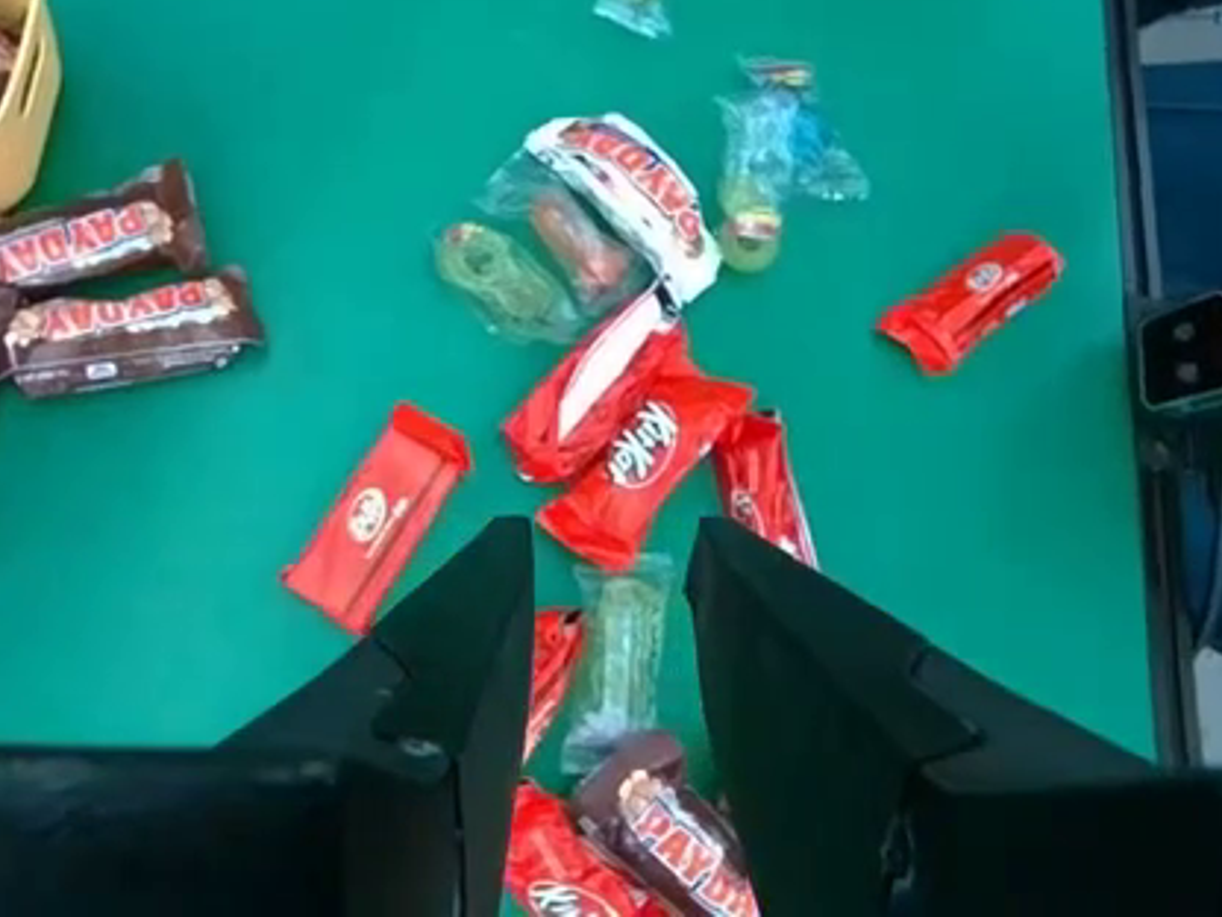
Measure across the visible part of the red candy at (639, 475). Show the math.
True size ≈ 8.9 cm
Edge pixels: (574, 550), (721, 382)
Size in the image = √((721 − 574)² + (550 − 382)²) = 223 px
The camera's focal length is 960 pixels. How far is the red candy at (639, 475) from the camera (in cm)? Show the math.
Depth = focal length × true size / size in the image = 960 × 8.9 / 223 = 38.3 cm
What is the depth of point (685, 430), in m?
0.362
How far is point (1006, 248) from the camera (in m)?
0.411
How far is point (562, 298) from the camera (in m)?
0.382
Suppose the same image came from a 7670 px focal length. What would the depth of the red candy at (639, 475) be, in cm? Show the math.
Depth = focal length × true size / size in the image = 7670 × 8.9 / 223 = 306.1 cm
